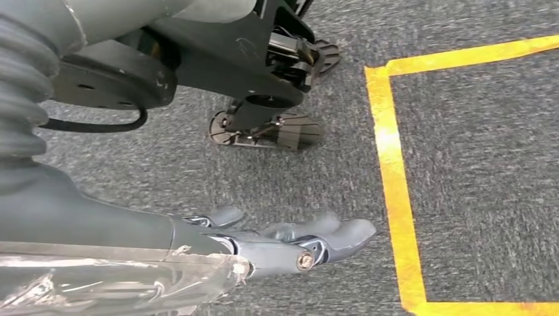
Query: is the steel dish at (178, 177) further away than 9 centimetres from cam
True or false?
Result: No steel dish visible
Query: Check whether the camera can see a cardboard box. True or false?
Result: False
Query: Point (409, 96) from point (428, 197), distance (centimetres)? Leave out the unit.
Result: 8.6
Query: Where in the image do you see a yellow tape square, and how far from the camera (in centimetres)?
Result: (397, 170), 23.1 centimetres
